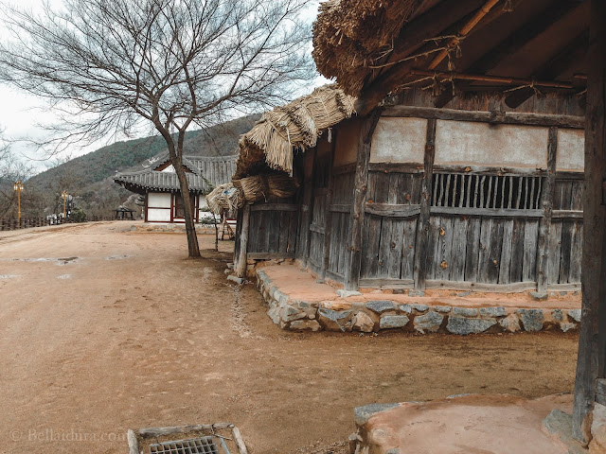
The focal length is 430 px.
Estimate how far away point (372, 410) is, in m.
2.865
